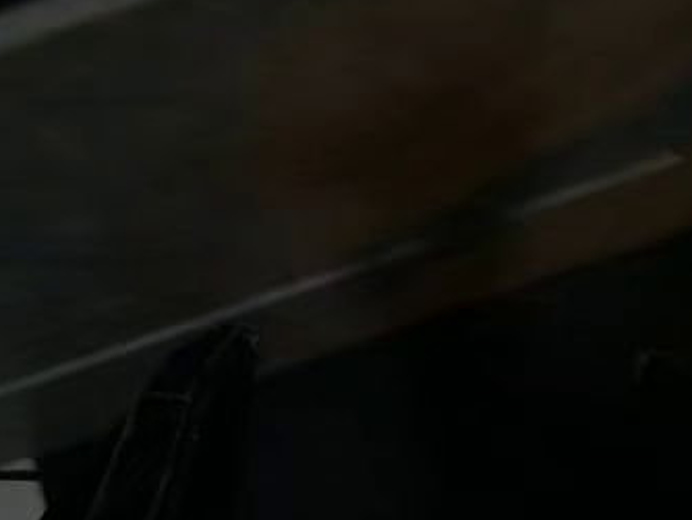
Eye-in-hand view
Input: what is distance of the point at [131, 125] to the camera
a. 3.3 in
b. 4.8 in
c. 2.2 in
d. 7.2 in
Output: d. 7.2 in
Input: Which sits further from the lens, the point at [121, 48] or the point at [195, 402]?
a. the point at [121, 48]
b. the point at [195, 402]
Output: a. the point at [121, 48]
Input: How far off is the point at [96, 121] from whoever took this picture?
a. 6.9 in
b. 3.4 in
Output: a. 6.9 in
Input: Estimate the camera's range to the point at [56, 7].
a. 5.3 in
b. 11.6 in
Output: a. 5.3 in
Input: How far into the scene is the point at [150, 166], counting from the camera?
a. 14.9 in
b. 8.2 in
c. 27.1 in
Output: b. 8.2 in
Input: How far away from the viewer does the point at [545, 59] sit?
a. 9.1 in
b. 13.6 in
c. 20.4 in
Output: a. 9.1 in
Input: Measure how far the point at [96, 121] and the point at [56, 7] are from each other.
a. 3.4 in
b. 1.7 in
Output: b. 1.7 in
